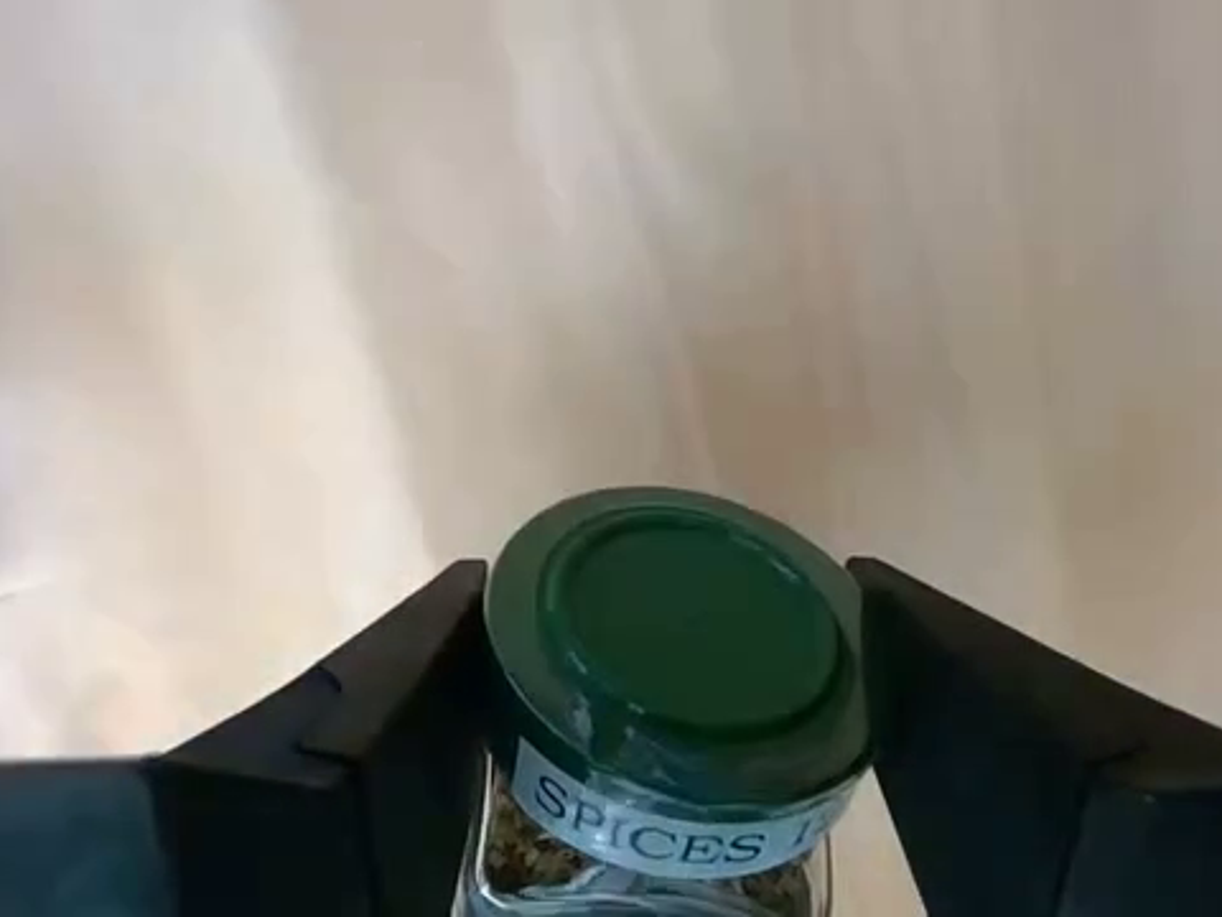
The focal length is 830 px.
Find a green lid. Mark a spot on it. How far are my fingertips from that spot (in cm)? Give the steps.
Where the fingertips would meet: at (668, 611), depth ≈ 11.0 cm
Green lid: at (673, 625), depth ≈ 8.5 cm
Forward = object depth − fingertip depth = 8.5 − 11.0 = -2.5 cm
Right of the fingertips ≈ -0.2 cm
Down from the fingertips ≈ -0.3 cm
Distance = √(forward² + right² + down²) = √((-2.5)² + (-0.2)² + (-0.3)²) = 2.5 cm
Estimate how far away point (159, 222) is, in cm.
18.3
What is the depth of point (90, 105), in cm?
17.9
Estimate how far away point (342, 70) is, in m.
0.171
